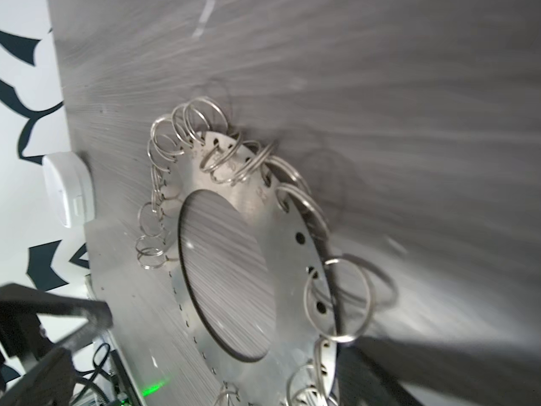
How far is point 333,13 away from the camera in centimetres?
8.6

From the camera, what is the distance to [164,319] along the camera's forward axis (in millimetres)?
228

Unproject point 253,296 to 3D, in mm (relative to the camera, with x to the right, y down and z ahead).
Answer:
(-9, 41, 136)

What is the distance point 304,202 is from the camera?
106 mm

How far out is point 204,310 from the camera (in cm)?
17.4

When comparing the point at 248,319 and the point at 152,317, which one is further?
the point at 152,317

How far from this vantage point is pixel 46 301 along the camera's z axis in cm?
16.1

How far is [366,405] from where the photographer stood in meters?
0.088

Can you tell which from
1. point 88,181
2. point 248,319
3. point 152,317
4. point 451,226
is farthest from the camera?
point 88,181

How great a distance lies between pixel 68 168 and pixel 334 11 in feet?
1.234

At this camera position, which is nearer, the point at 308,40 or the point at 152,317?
the point at 308,40

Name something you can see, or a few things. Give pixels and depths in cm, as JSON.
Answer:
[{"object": "disc", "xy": [216, 363], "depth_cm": 17.2}]

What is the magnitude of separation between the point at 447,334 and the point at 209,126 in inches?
4.41

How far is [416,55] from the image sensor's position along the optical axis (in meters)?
0.076

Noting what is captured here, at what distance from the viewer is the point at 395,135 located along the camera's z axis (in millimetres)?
82

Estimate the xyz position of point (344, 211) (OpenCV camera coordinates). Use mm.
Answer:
(21, 2, 96)

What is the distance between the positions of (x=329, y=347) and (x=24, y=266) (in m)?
0.621

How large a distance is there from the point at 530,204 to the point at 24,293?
0.792 feet
